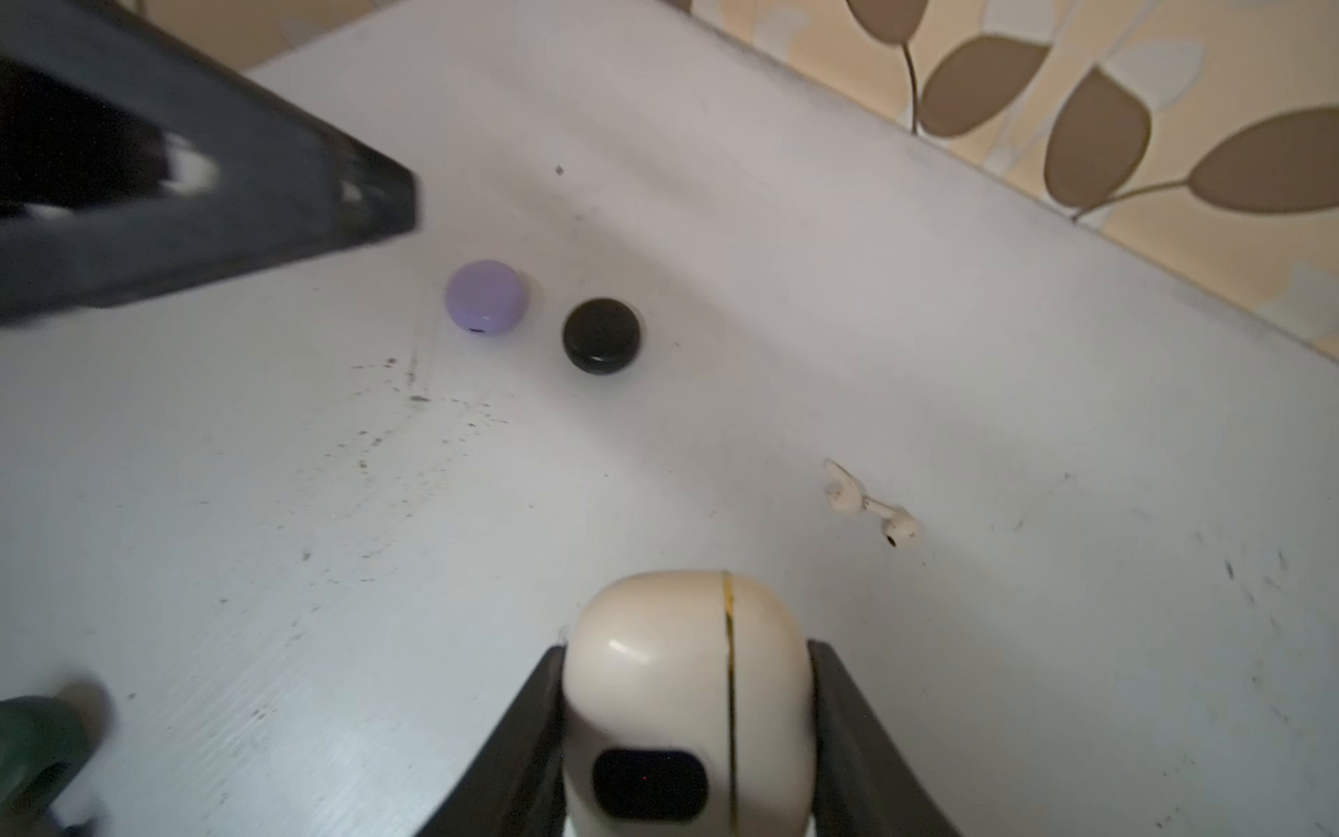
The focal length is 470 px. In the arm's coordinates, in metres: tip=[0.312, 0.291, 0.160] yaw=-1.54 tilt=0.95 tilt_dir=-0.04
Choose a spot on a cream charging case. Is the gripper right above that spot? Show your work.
Cream charging case: pixel (674, 711)
Where the gripper would land: (681, 674)
Offset right in the picture ≈ -0.002 m
Offset up in the picture ≈ -0.005 m
Picture right, in the arm's axes = (cos(yaw), sin(yaw)) = (cos(-1.54), sin(-1.54)) = (0.031, -1.000)
Picture up, in the arm's axes = (-sin(yaw), cos(yaw)) = (1.000, 0.031)
Move = offset right · picture right + offset up · picture up = -0.002 · (0.031, -1.000) + (-0.005) · (1.000, 0.031) = (-0.005, 0.002) m
New position = tip + move = (0.312, 0.291) + (-0.005, 0.002) = (0.307, 0.293) m
Length of the move = √((-0.005)² + 0.002²) = 0.005 m
Lined up (within 0.02 m)? 0.005 < 0.02, so yes
